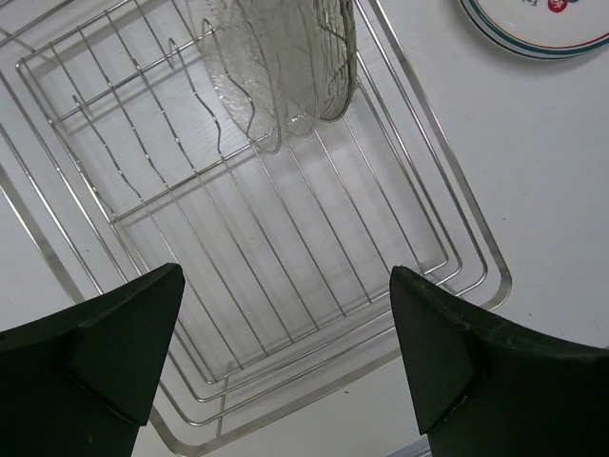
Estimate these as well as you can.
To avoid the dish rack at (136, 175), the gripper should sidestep right.
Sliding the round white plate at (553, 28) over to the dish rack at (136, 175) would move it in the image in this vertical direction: down.
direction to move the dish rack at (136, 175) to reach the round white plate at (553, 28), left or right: right
